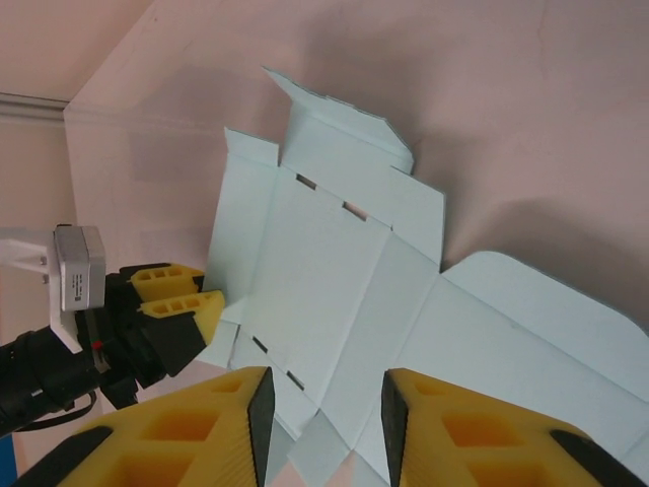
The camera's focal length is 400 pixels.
I need to know which is nearer the camera, the paper box seen at (335, 285) or the spot at (131, 125). Answer: The paper box seen at (335, 285)
I need to know which is nearer the camera, the spot at (565, 203) or the spot at (95, 432). Answer: The spot at (95, 432)
I need to know which is nearer the camera, the spot at (43, 224) or the spot at (532, 416). Answer: The spot at (532, 416)
I need to know which is nearer the camera, the spot at (528, 257) or the spot at (207, 30). Answer: The spot at (528, 257)
How far does the paper box seen at (335, 285) sit from the spot at (565, 203)? Say it as you would aloud. Answer: One hundred forty-five millimetres
Give me the direct distance from the spot at (532, 416) to the spot at (43, 224). Say it as you would aloud. Answer: Eight hundred forty-two millimetres
Estimate how far the spot at (207, 30) lies from the spot at (528, 257) in the physical scene. Say it as you would aloud. Answer: Three hundred eighteen millimetres
